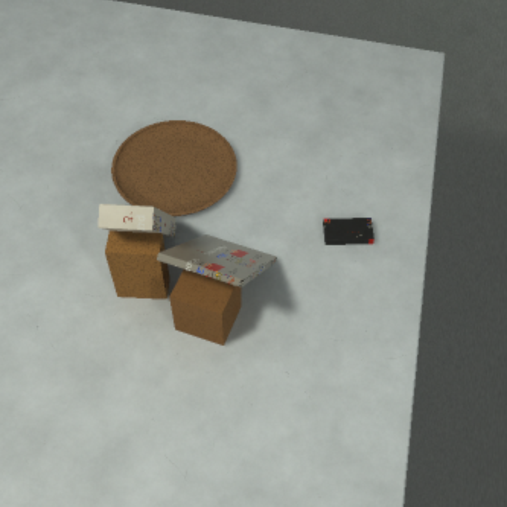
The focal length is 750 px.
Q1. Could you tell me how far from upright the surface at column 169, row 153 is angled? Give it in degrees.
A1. 90

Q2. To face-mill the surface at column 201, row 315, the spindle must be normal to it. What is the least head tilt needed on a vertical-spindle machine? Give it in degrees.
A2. 89

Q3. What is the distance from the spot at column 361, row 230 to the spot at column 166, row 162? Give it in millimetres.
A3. 297

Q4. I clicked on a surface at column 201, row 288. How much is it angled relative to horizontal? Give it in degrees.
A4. 0

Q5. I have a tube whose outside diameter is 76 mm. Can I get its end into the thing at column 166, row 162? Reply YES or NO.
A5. YES

